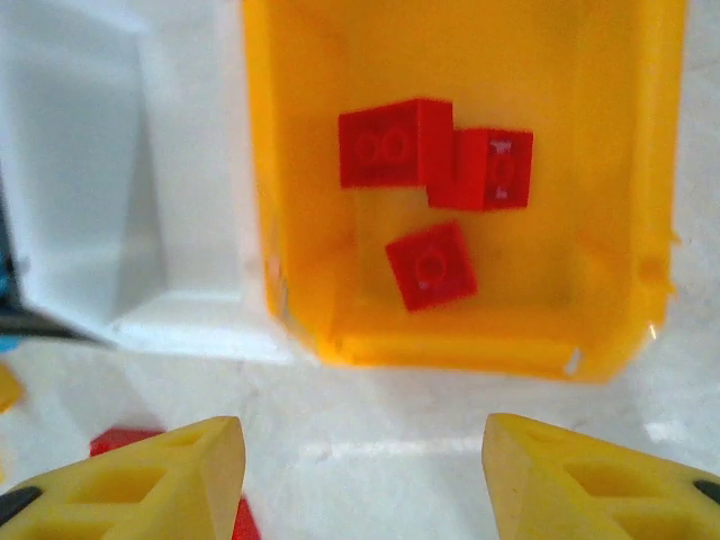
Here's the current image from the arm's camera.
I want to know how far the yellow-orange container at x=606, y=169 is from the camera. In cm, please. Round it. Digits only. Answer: 15
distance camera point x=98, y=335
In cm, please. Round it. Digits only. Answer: 23
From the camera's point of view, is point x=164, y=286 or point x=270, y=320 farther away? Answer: point x=164, y=286
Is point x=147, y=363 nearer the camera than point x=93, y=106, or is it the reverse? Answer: point x=93, y=106
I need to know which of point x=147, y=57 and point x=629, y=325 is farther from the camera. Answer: point x=147, y=57
